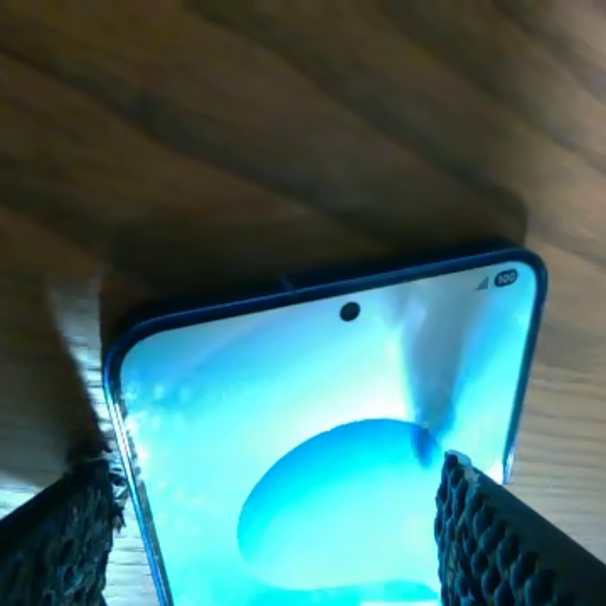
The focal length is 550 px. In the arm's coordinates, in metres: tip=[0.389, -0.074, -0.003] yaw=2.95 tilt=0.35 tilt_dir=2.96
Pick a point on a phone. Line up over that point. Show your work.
Phone: pixel (297, 394)
Where the gripper would land: (270, 488)
Gap right in the image ≈ 0.005 m
Gap up in the image ≈ 0.018 m
Image right, in the arm's axes = (cos(yaw), sin(yaw)) = (cos(2.95), sin(2.95)) = (-0.982, 0.190)
Image up, in the arm's axes = (-sin(yaw), cos(yaw)) = (-0.190, -0.982)
Move = gap right * image right + gap up * image up = 0.005 * (-0.982, 0.190) + 0.018 * (-0.190, -0.982) = (-0.008, -0.017) m
Goal = tip + move = (0.389, -0.074) + (-0.008, -0.017) = (0.381, -0.091) m
Distance to move = sqrt((-0.008)^2 + (-0.017)^2) = 0.019 m
Lined up before moving (within 0.02 m)? 0.019 < 0.02, so yes
